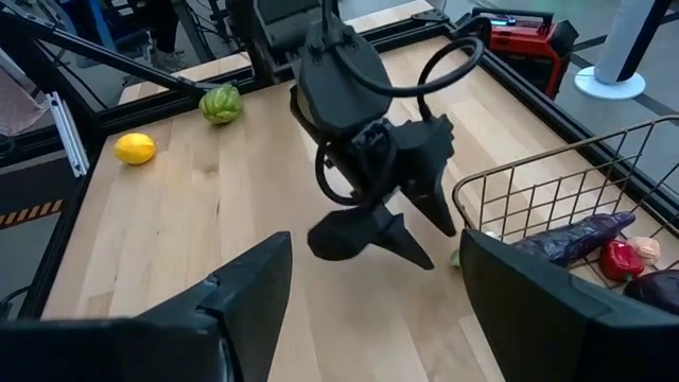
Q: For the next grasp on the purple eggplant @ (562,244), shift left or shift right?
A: Right
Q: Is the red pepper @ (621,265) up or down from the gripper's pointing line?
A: Down
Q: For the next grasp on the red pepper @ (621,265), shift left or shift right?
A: Right
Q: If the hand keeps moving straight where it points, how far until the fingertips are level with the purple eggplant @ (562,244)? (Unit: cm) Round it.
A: Approx. 20 centimetres
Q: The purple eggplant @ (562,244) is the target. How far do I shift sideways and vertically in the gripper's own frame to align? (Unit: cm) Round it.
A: Right 21 centimetres, down 11 centimetres
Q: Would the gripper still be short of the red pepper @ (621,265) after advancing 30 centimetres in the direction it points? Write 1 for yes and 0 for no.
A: 0
